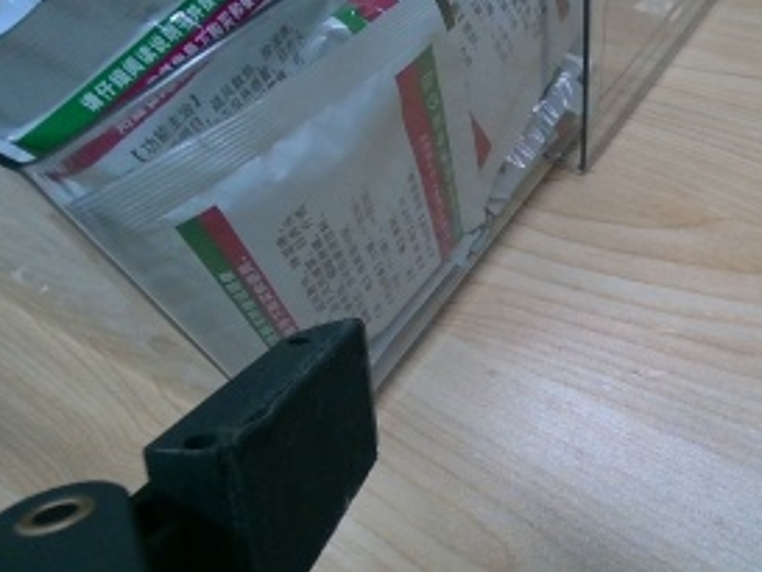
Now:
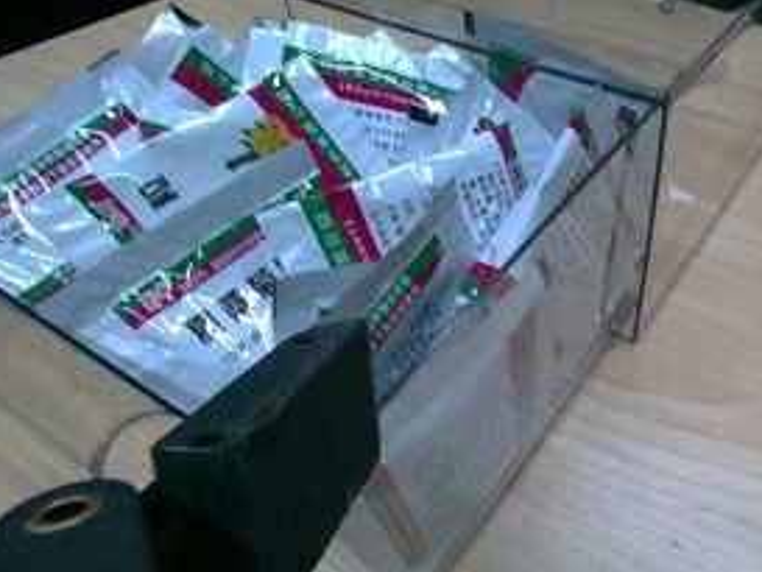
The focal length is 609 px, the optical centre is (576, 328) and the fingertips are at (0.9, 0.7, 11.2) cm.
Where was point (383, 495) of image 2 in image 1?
[236, 268]
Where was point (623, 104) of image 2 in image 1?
out of view
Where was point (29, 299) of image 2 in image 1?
out of view
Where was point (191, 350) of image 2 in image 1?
out of view
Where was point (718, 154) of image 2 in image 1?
out of view
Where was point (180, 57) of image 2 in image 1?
out of view
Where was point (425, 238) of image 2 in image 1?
out of view
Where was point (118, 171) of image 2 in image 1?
out of view
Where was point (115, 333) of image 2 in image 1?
out of view
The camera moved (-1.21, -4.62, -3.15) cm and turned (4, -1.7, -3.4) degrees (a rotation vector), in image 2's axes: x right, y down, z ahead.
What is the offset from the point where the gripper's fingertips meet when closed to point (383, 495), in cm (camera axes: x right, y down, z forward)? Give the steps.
Same point in image 1: (236, 268)
Lens distortion: small
Corrected for the turn = (236, 268) rotated by (-4, 1.7, 3.4) degrees = (264, 292)
Shift in y = 292 - 495 = -203 px
Pixels from centre = 292 - 328 = -36 px
Depth = (focal length * move down - pixels from centre * move ahead) / shift = (609 * (-4.62) - (-36) * (-3.15)) / (-203) = (-2813.58 - 113.4) / (-203) = -2926.98 / (-203) = 14.4 cm
Right of the camera = (x - centre x) * depth / focal length = (383 - 576) * 14.4 / 609 = -4.6 cm
Down from the camera = (y - centre y) * depth / focal length = (495 - 328) * 14.4 / 609 = 3.9 cm
From the fingertips = (right, down, depth) - fingertips = (-4.6, 3.9, 14.4) - (0.9, 0.7, 11.2) = (-5.5, 3.2, 3.2) cm
Between the fingers? no
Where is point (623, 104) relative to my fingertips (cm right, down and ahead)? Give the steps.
Same point in image 1: out of view, so can't triangulate
Depth ~ 18.6 cm
Right of the camera = (x - centre x) * depth / focal length = (623 - 576) * 18.6 / 609 = 1.4 cm
Down from the camera = (y - centre y) * depth / focal length = (104 - 328) * 18.6 / 609 = -6.8 cm
From the fingertips = (right, down, depth) - fingertips = (1.4, -6.8, 18.6) - (0.9, 0.7, 11.2) = (0.5, -7.5, 7.4) cm
Between the fingers? no
